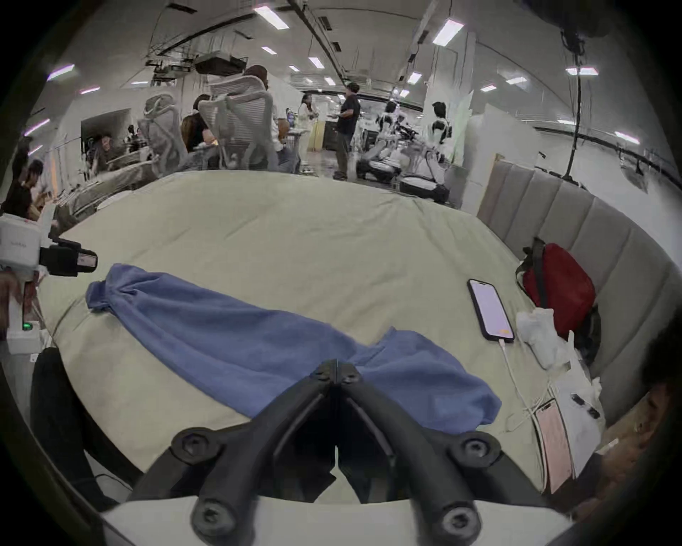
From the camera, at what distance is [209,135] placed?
1221mm

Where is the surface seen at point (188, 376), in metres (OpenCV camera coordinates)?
(-0.170, 0.115, 0.163)

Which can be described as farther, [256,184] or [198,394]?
[256,184]

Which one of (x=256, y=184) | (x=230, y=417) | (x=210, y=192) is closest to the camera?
(x=230, y=417)

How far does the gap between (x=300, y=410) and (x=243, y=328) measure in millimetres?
191

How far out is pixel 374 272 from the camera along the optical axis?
37.8 centimetres

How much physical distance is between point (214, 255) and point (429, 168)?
9.563 feet

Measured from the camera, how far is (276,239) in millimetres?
417

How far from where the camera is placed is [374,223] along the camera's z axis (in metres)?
0.566

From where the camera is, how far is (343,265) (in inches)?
14.90

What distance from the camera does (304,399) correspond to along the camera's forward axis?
7.0cm

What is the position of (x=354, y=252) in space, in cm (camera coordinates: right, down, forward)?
(2.8, -4.3, 42.0)

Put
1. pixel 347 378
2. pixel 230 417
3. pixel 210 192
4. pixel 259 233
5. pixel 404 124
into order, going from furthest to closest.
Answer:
pixel 404 124 → pixel 210 192 → pixel 259 233 → pixel 230 417 → pixel 347 378

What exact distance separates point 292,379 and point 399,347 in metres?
0.132

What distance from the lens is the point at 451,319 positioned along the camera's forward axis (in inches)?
12.03

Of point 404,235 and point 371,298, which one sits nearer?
point 371,298

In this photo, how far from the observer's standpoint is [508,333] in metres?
0.276

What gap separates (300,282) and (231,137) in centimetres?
116.7

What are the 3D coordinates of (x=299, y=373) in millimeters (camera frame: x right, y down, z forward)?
(-45, 107, 196)

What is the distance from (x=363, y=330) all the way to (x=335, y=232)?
281 mm

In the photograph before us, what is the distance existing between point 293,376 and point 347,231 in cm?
37.5

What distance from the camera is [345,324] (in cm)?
27.3

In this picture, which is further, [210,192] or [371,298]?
[210,192]
